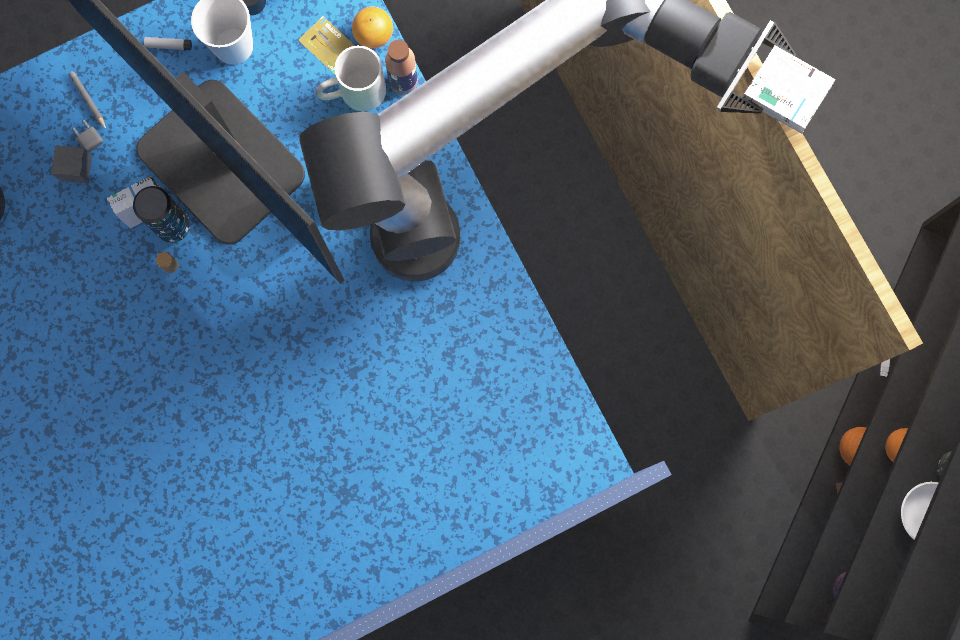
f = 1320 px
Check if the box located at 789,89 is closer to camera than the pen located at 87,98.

yes

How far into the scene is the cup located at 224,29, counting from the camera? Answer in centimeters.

202

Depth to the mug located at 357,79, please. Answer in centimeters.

201

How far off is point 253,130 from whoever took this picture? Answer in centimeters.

199

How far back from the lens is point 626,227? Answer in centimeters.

277

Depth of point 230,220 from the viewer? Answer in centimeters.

197

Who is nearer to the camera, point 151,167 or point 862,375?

point 151,167

